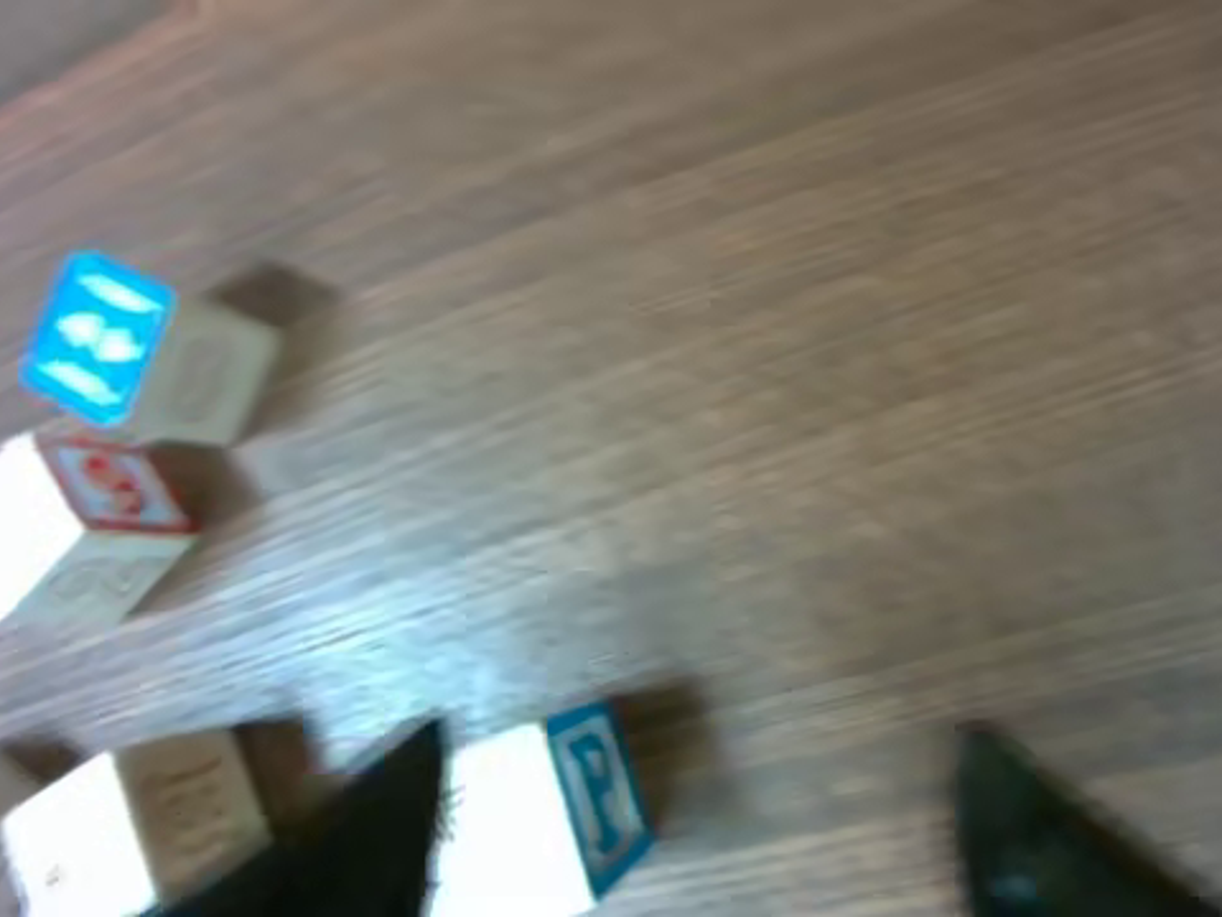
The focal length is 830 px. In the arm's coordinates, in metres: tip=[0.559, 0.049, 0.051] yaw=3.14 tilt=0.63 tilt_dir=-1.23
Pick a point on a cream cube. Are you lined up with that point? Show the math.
Cream cube: at (146, 824)
Spot straight below the gripper: (783, 696)
Gap right in the image ≈ -0.117 m
Gap up in the image ≈ -0.025 m
Image right, in the arm's axes = (cos(yaw), sin(yaw)) = (cos(3.14), sin(3.14)) = (-1.000, 0.002)
Image up, in the arm's axes = (-sin(yaw), cos(yaw)) = (-0.002, -1.000)
Move = gap right × image right + gap up × image up = -0.117 × (-1.000, 0.002) + (-0.025) × (-0.002, -1.000) = (0.117, 0.025) m
Goal = tip + move = (0.559, 0.049) + (0.117, 0.025) = (0.676, 0.074) m
Length of the move = √(0.117² + 0.025²) = 0.120 m
Lined up (within 0.02 m)? 0.120 ≥ 0.02, so no
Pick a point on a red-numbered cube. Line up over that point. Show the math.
Red-numbered cube: at (67, 531)
Spot straight below the gripper: (783, 696)
Gap right in the image ≈ -0.144 m
Gap up in the image ≈ 0.031 m
Image right, in the arm's axes = (cos(yaw), sin(yaw)) = (cos(3.14), sin(3.14)) = (-1.000, 0.002)
Image up, in the arm's axes = (-sin(yaw), cos(yaw)) = (-0.002, -1.000)
Move = gap right × image right + gap up × image up = -0.144 × (-1.000, 0.002) + 0.031 × (-0.002, -1.000) = (0.144, -0.031) m
Goal = tip + move = (0.559, 0.049) + (0.144, -0.031) = (0.703, 0.018) m
Length of the move = √(0.144² + (-0.031)²) = 0.147 m
Lined up before moving (within 0.02 m)? 0.147 ≥ 0.02, so no
